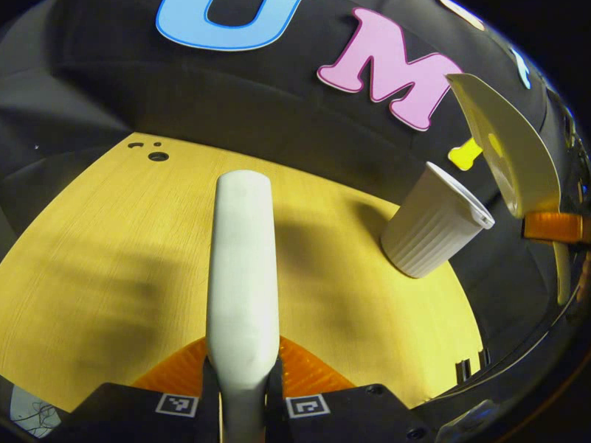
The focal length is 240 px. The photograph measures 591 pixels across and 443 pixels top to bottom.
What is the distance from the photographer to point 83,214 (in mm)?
271

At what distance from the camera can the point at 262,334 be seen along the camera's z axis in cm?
10.1

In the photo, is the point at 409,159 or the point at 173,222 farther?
the point at 409,159

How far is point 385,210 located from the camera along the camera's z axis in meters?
0.72

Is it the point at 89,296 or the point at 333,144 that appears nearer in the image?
the point at 89,296

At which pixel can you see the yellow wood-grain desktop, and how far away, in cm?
[100, 270], 22.6 cm

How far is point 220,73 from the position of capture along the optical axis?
1.430 feet

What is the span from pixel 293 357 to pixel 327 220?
443 millimetres

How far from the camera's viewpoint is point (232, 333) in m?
0.10

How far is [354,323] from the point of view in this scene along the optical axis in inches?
13.57

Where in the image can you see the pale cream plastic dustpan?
(505,144)

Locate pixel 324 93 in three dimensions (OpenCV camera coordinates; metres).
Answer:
(0.089, -0.347, 0.495)

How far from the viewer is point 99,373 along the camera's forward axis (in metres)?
0.13

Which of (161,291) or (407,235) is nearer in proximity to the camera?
(161,291)

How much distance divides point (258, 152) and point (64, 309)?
0.61 m

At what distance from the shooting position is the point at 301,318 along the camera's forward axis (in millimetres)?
316

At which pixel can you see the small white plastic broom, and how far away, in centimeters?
(241, 270), 11.5 centimeters

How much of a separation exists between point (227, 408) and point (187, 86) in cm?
65.5

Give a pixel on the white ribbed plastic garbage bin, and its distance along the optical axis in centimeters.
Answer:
(432,222), 42.2 centimeters

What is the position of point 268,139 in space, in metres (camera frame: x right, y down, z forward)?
(-0.062, -0.250, 0.598)

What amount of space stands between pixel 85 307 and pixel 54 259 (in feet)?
0.34
